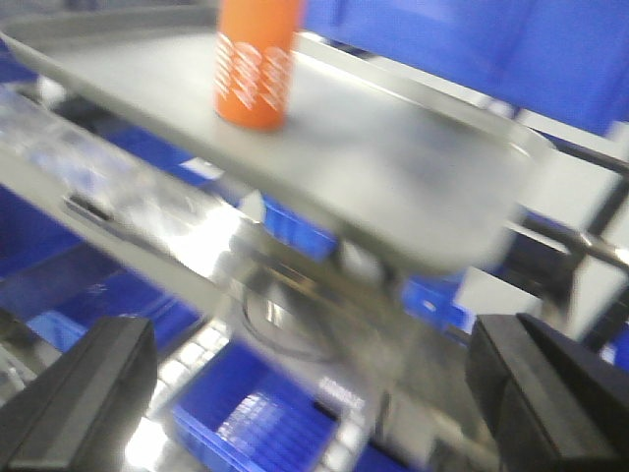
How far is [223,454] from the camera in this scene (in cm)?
68.4

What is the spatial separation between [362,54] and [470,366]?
514 millimetres

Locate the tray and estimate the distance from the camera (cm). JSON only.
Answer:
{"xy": [413, 166], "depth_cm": 33.3}

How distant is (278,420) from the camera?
0.91 metres

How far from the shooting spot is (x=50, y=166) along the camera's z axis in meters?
0.26

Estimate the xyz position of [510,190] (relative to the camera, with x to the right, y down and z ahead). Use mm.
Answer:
(135, -20, 335)

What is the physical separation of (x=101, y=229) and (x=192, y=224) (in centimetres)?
4.8

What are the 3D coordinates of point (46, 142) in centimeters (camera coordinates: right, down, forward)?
(-14.7, -4.3, 26.9)

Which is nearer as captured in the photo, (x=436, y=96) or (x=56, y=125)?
(x=56, y=125)

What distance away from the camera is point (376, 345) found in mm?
207

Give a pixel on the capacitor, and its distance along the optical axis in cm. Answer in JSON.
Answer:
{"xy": [257, 60], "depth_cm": 28.7}

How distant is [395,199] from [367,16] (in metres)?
0.34

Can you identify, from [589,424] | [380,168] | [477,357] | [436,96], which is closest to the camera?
[589,424]

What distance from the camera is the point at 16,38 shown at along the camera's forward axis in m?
0.33

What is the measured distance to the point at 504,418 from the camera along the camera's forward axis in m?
0.10

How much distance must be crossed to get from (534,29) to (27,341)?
28.55 inches

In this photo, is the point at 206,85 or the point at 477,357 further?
the point at 206,85

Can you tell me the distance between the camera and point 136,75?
0.34 m

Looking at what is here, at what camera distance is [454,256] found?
0.25m
